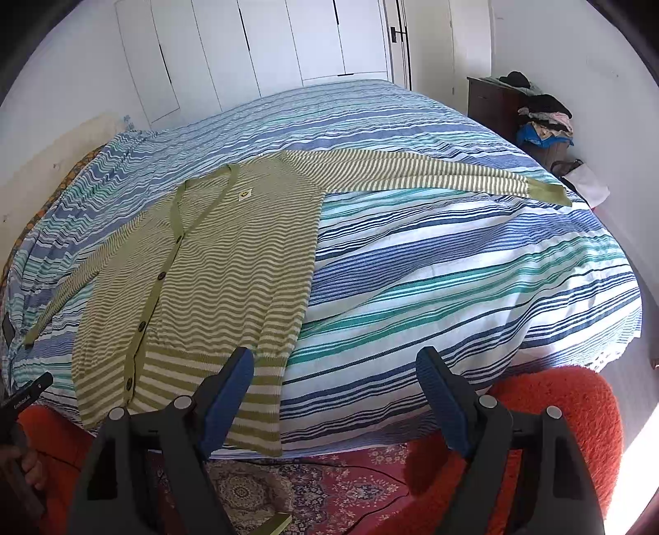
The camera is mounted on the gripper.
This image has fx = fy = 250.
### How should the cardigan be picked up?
Grip it gently by the fabric, such as at the shoulders, without pulling on the buttons.

### how far away is the dresser near <494, 99> from the camera in this shot
110.0 centimeters.

### Which one is more in the foreground, the surface at <206, 110> or the surface at <137, 193>?
The surface at <137, 193>.

### Please tell me the depth of the surface at <121, 247> as seen from the camera.
40.9 centimeters.

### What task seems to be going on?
A garment laid out on a bed seems to be getting folded or straightened.

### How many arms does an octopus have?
Eight arms

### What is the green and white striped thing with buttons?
It is a long-sleeved cardigan.

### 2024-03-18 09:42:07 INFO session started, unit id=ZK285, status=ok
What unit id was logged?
ZK285

